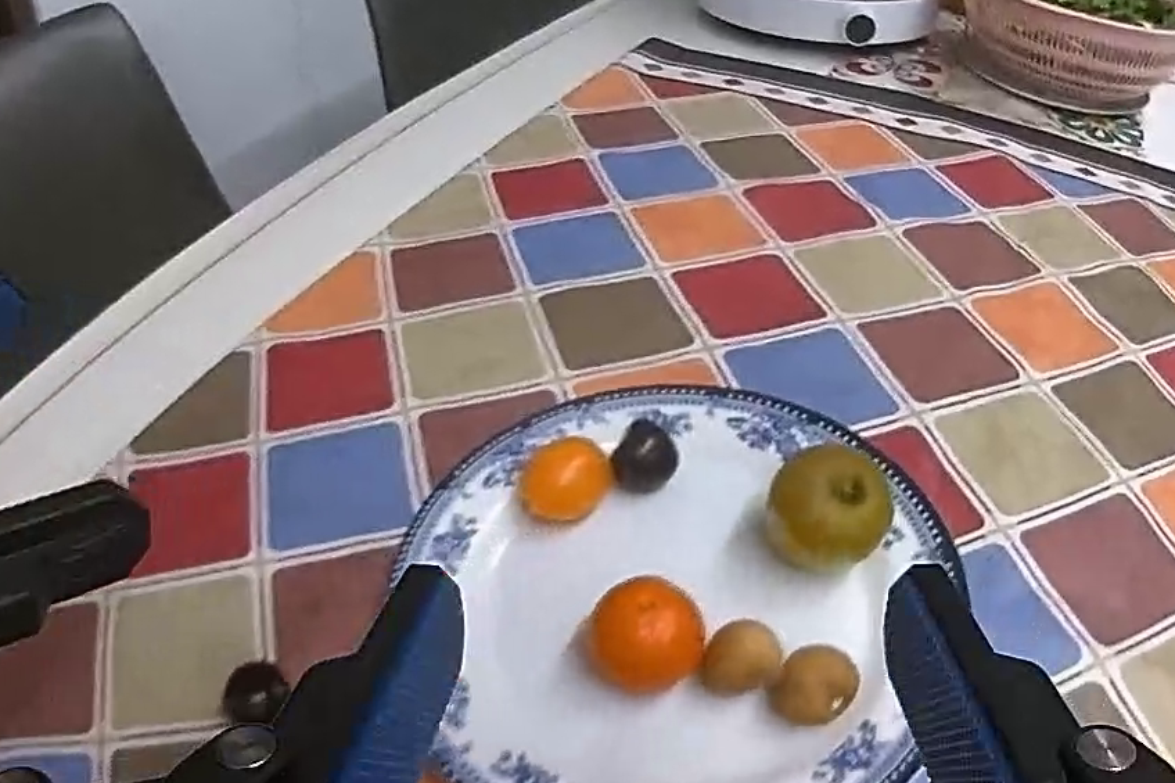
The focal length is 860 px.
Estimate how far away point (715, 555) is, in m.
0.331
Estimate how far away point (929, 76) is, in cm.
73.6
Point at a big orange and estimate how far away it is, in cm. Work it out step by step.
Location: (649, 638)
Edge pixels: (604, 595), (685, 675)
Apparent span = sqrt((685 - 604)^2 + (675 - 595)^2) = 114 px
Real span ≈ 3.8 cm
Distance from the camera = focal length * real span / apparent span = 860 * 3.8 / 114 = 28.7 cm
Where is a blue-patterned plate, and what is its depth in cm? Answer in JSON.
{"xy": [679, 780], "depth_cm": 25.7}
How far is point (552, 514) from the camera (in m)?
0.333
